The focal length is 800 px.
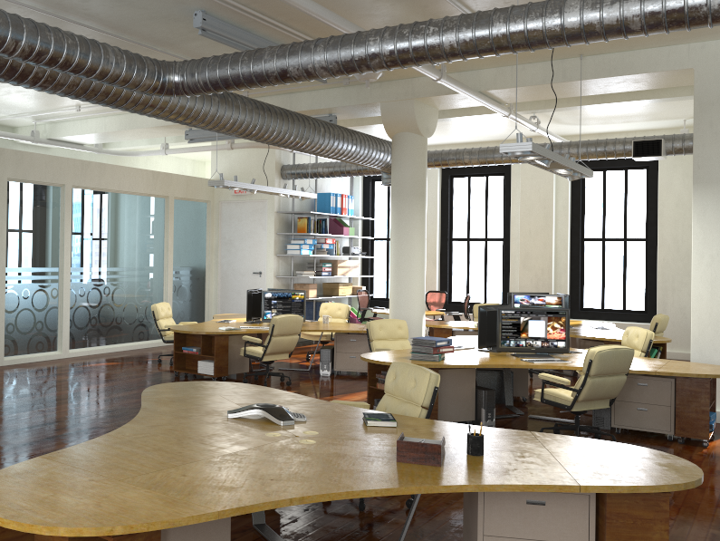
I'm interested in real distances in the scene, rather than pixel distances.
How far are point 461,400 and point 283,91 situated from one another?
589cm

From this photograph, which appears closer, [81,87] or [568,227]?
[81,87]

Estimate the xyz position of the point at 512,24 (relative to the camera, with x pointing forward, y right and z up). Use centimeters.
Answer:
(620, 107, 179)

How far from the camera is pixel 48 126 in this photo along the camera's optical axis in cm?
1511

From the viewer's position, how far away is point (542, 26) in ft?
20.1

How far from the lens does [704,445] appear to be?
356 inches

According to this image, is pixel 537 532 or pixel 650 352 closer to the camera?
pixel 537 532

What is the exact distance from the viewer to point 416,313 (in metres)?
12.4

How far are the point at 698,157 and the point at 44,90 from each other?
7628 millimetres

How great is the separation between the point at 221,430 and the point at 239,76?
11.8ft

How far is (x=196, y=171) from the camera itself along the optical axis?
70.3ft

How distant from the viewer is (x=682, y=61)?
34.8 feet

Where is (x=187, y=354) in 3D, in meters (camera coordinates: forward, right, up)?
(12.04, -2.58, -1.29)

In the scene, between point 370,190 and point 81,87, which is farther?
point 370,190

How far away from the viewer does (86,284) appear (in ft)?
45.4

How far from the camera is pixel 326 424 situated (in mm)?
5329

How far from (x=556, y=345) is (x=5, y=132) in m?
10.3

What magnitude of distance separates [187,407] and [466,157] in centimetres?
988

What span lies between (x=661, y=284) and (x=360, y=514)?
42.1 feet

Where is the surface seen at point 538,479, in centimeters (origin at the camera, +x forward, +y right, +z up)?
(431, 85, -103)

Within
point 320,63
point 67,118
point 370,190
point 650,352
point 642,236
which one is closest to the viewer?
point 320,63

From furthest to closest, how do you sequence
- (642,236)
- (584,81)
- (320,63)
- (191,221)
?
(642,236), (191,221), (584,81), (320,63)

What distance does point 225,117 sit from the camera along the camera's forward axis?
9304 mm
